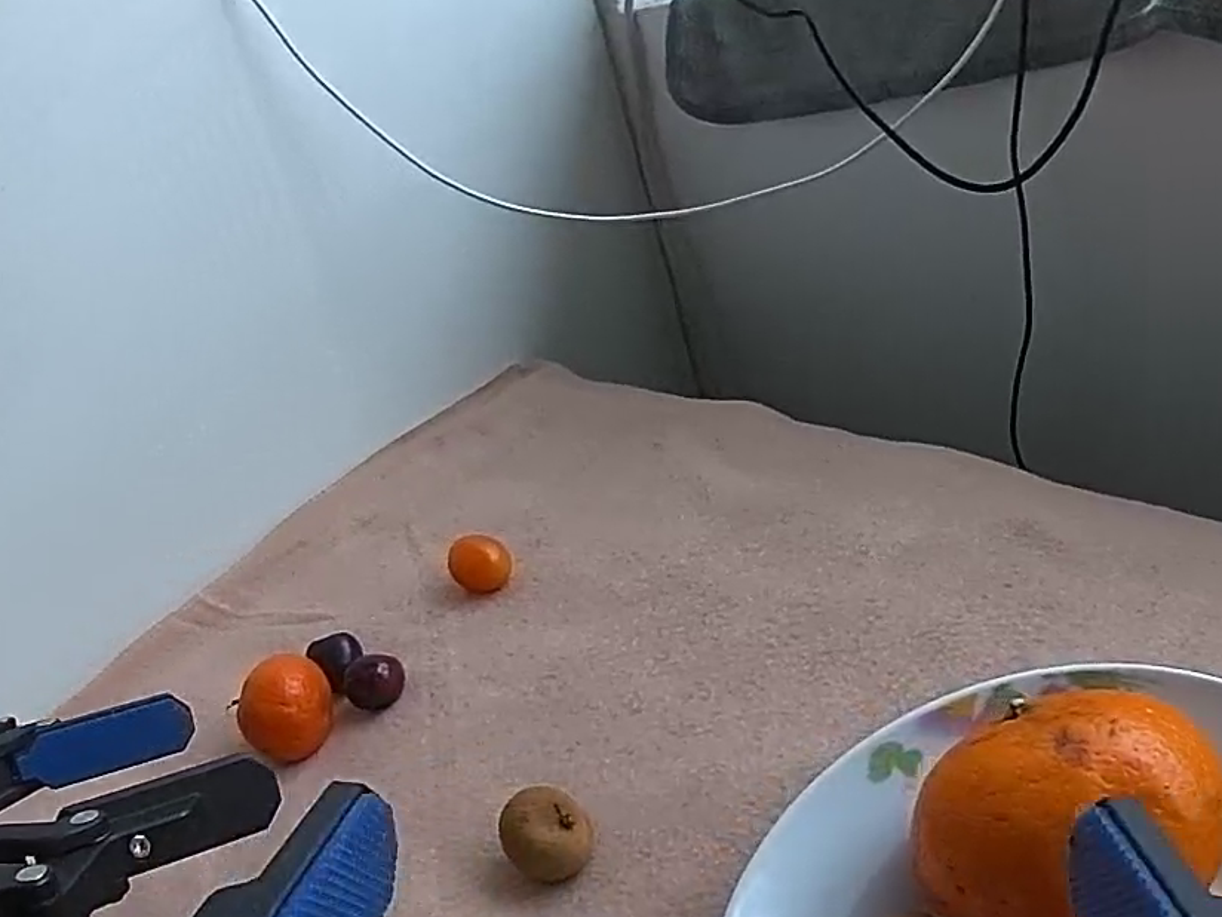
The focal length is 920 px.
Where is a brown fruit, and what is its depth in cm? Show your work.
Position in the image: (542, 828)
Opposite edges: (509, 801), (582, 868)
Apparent size = sqrt((582 - 509)^2 + (868 - 801)^2) = 99 px
Real size ≈ 2.9 cm
Distance from the camera = focal length * real size / apparent size = 920 * 2.9 / 99 = 26.9 cm
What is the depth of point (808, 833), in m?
0.223
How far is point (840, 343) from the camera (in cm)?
55.9
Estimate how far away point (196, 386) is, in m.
0.386
